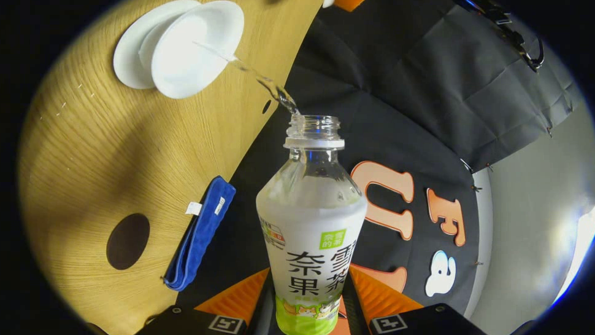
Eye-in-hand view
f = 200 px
(1) Distance of the point at (411, 215) from the lens? Answer in centimeters. Number only.
Solution: 52.9
(2) Compute the norm of the vector from the point at (393, 280) to the point at (438, 93). Answer in centimeters. Number only.
Solution: 91.4
(3) Is the point at (393, 280) at less than 70 centimetres from the camera? Write 1 for yes and 0 for no.
Solution: 1
(4) How far away does the point at (447, 256) sit from the point where this was shot? Answer in centimeters. Number only.
Solution: 48.5
(5) Is the point at (224, 244) at a shallower depth than the point at (294, 260)? Write 1 for yes and 0 for no.
Solution: 0
(6) The point at (295, 207) — depth? Answer in centimeters. Number only.
Solution: 7.1
(7) What's the 3D distance the point at (411, 215) to the point at (294, 260)? Answer in centimeters. Number only.
Solution: 59.3
